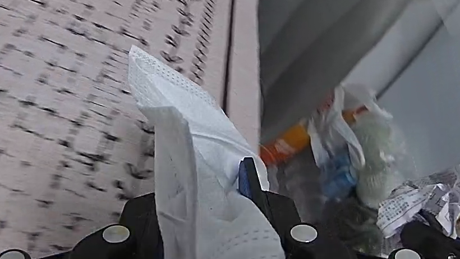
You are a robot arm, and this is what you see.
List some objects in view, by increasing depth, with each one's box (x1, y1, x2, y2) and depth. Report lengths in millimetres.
1. blue packet: [320, 147, 357, 199], 917 mm
2. white plastic bag: [306, 85, 365, 168], 985 mm

